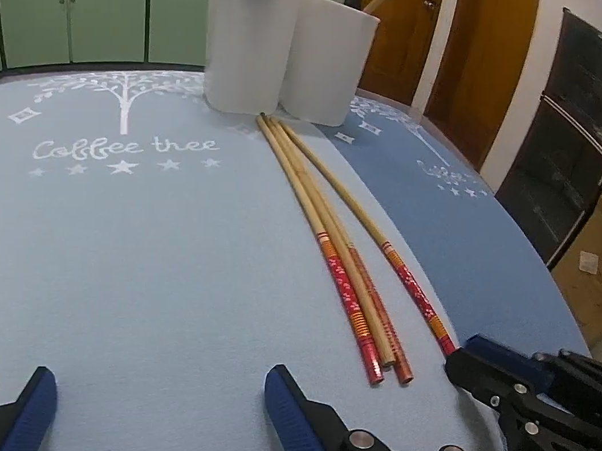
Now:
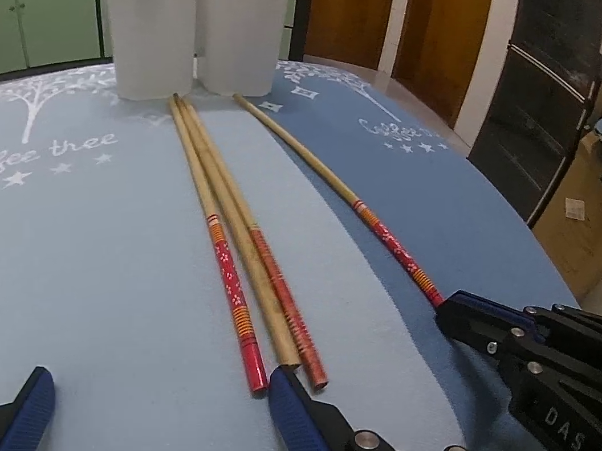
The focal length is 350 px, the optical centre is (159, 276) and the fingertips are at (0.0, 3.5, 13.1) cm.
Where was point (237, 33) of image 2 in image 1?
[325, 66]
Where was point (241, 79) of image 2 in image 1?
[321, 108]
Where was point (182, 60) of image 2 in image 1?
[274, 82]
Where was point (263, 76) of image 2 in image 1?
[340, 108]
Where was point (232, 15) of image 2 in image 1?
[324, 49]
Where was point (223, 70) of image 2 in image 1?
[305, 97]
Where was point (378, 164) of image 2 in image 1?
[428, 205]
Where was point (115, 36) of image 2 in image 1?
[214, 49]
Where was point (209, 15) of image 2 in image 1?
[303, 45]
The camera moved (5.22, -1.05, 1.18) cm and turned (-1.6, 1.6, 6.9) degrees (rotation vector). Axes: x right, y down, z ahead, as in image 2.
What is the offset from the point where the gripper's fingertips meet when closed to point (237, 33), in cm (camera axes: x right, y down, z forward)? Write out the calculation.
Same point in image 1: (325, 66)
Lens distortion: too large to triangulate
Depth by eye ≈ 22.7 cm
Right of the camera ≈ 6.2 cm
Down from the camera ≈ -19.6 cm
Offset = (right, down, depth) - fingertips = (6.2, -19.6, 22.7) - (0.0, 3.5, 13.1) = (6.2, -23.1, 9.6) cm
Between the fingers? no
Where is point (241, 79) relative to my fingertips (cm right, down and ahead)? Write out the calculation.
Same point in image 1: (321, 108)
Lens distortion: too large to triangulate
Depth by eye ≈ 26.2 cm
Right of the camera ≈ 7.1 cm
Down from the camera ≈ -17.1 cm
Offset = (right, down, depth) - fingertips = (7.1, -17.1, 26.2) - (0.0, 3.5, 13.1) = (7.1, -20.6, 13.1) cm
Between the fingers? no
